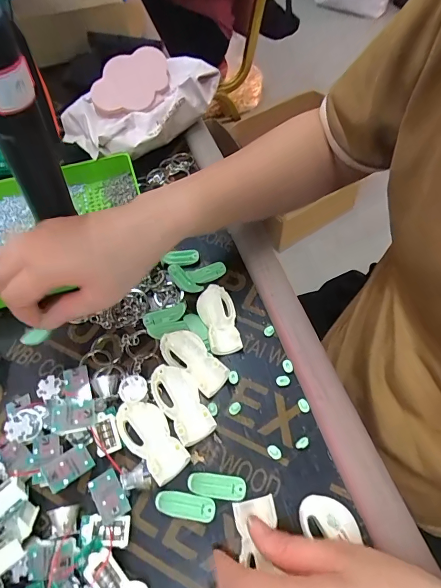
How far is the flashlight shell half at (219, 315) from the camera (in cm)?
34.8
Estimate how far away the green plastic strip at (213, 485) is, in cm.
27.5
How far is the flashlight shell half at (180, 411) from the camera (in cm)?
30.8
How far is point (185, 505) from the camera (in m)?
0.266
